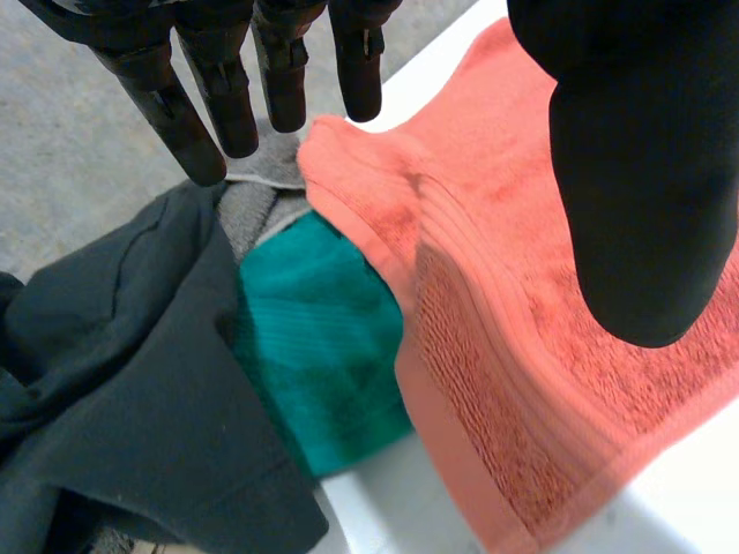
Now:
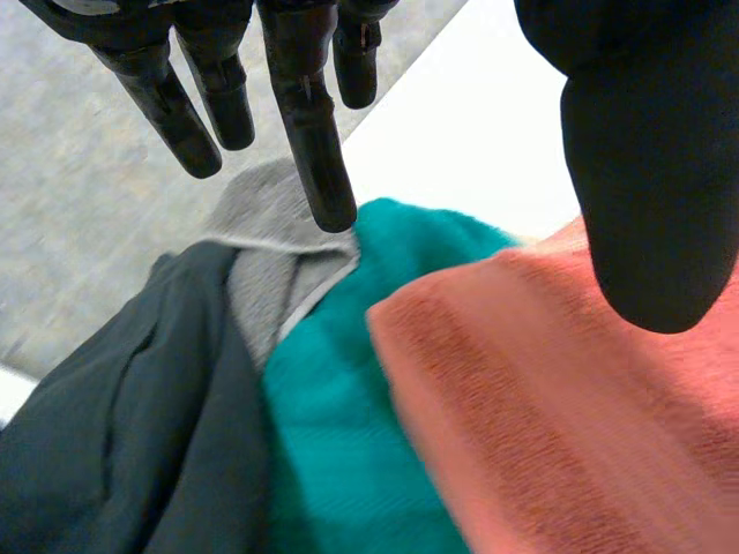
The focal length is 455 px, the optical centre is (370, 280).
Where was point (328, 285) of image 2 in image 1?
[298, 214]
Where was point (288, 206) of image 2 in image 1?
[275, 151]
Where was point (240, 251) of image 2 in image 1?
[231, 183]
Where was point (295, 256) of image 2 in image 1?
[275, 191]
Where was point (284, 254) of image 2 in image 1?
[266, 187]
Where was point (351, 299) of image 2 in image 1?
[316, 221]
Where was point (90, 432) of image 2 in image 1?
[103, 275]
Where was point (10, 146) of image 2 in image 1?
[35, 89]
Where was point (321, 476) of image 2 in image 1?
[275, 332]
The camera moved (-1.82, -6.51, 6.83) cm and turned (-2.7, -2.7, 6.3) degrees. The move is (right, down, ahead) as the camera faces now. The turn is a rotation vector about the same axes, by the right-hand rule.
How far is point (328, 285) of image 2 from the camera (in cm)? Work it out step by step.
Match in image 1: (298, 214)
Lens distortion: small
Without the rotation = (298, 214) rotated by (2.7, 2.7, -6.3) degrees = (311, 200)
Disparity in y = 200 - 285 = -85 px
Pixels from centre = 200 - 280 = -80 px
Depth = (focal length * move down - pixels from centre * move ahead) / disparity = (455 * (-6.51) - (-80) * 6.83) / (-85) = (-2962.05 - (-546.4)) / (-85) = -2415.65 / (-85) = 28.4 cm
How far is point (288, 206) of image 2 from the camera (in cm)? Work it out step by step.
Match in image 1: (275, 151)
Lens distortion: small
Without the rotation = (275, 151) rotated by (2.7, 2.7, -6.3) degrees = (281, 139)
Disparity in y = 139 - 206 = -67 px
Pixels from centre = 139 - 280 = -141 px
Depth = (focal length * move down - pixels from centre * move ahead) / disparity = (455 * (-6.51) - (-141) * 6.83) / (-67) = (-2962.05 - (-963.03)) / (-67) = -1999.02 / (-67) = 29.8 cm
